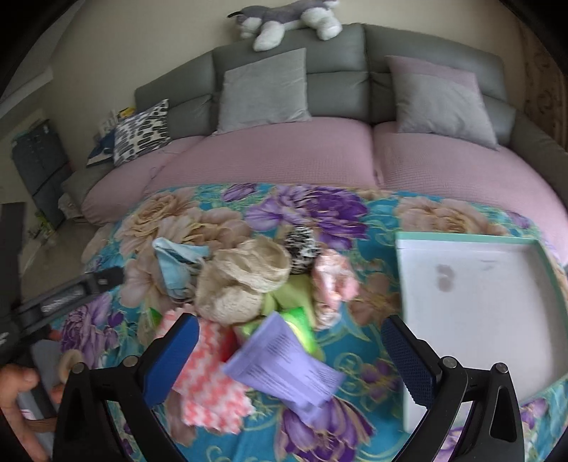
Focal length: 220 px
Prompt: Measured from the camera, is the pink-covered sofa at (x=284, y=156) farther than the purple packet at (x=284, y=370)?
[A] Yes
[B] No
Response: A

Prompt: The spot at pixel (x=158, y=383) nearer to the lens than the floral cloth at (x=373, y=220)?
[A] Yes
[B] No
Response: A

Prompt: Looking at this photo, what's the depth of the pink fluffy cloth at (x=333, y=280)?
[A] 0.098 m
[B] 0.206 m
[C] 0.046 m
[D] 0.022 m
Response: B

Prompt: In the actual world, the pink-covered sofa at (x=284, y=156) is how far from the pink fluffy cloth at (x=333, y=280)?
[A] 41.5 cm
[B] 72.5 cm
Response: A

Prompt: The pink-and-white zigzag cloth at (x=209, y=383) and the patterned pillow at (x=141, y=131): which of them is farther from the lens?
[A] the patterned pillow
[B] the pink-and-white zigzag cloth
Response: A

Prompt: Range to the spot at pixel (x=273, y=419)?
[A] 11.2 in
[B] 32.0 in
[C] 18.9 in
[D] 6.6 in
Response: D

